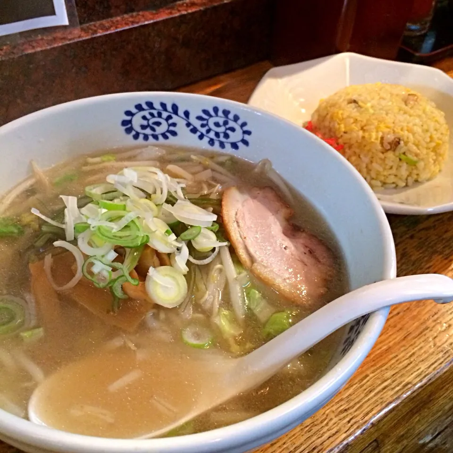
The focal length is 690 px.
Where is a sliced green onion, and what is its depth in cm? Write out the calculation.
Position in the image: (190, 213)
Edges: (162, 205), (213, 221)
Apparent span = √((213 − 162)² + (221 − 205)²) = 53 px
Real span ≈ 2.9 cm
Depth = focal length × real span / apparent span = 690 × 2.9 / 53 = 37.8 cm
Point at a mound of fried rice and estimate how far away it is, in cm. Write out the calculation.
Position in the image: (386, 133)
Edges: (320, 104), (445, 158)
Apparent span = √((445 − 320)² + (158 − 104)²) = 136 px
Real span ≈ 9.6 cm
Depth = focal length × real span / apparent span = 690 × 9.6 / 136 = 48.7 cm
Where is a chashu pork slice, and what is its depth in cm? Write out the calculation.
Position in the image: (276, 245)
Edges: (226, 189), (321, 304)
Apparent span = √((321 − 226)² + (304 − 189)²) = 149 px
Real span ≈ 8.3 cm
Depth = focal length × real span / apparent span = 690 × 8.3 / 149 = 38.4 cm
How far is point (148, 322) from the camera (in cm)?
35.9
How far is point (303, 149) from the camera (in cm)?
40.7
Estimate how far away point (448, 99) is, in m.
0.55
